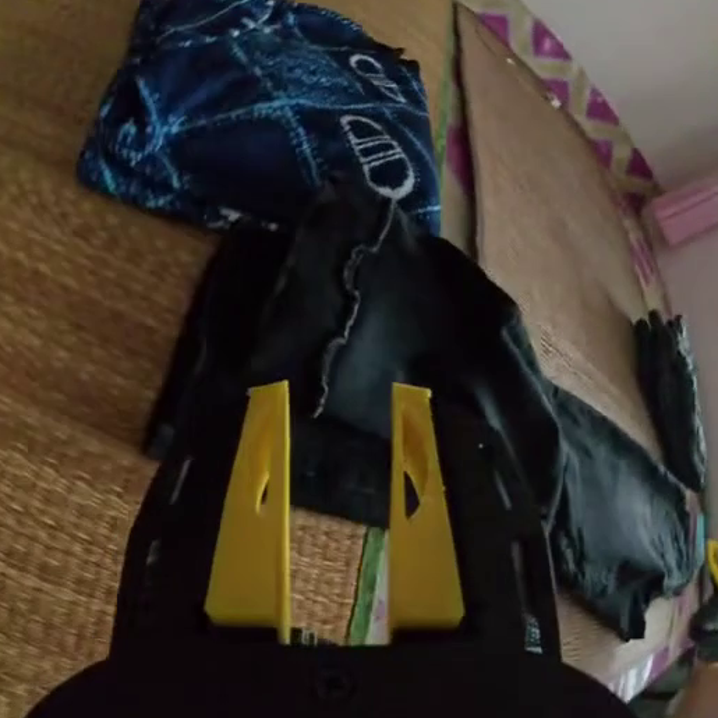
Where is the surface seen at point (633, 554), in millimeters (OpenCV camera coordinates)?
(459, 314, 514)

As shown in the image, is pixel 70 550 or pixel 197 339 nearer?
pixel 70 550

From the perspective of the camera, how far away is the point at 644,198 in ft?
5.975

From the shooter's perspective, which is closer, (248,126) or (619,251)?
(248,126)

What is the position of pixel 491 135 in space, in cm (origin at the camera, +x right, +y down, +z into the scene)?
(25.3, -42.5, 66.7)

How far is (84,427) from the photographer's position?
16.6 centimetres

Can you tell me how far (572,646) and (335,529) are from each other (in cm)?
42.1

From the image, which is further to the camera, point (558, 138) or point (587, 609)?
point (558, 138)

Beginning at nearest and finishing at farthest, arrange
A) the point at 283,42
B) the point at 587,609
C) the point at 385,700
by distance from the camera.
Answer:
the point at 385,700
the point at 283,42
the point at 587,609

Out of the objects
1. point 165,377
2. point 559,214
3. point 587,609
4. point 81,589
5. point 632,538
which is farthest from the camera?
point 559,214

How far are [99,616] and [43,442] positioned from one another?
8.9 cm

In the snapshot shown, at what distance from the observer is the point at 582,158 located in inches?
49.20

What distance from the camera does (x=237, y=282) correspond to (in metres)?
0.228

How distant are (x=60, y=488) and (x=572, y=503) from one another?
1.675 feet

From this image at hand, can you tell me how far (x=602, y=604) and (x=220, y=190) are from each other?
62.8 centimetres

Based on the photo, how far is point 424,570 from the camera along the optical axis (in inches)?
2.64

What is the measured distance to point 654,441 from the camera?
0.754 m

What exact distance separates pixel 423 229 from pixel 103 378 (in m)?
0.258

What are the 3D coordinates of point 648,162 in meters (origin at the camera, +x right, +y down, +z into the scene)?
(1.548, -1.066, 1.639)

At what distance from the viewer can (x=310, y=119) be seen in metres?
0.274

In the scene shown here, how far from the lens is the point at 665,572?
557mm

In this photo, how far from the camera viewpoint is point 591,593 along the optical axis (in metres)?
0.394

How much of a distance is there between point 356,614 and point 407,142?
37.5 cm
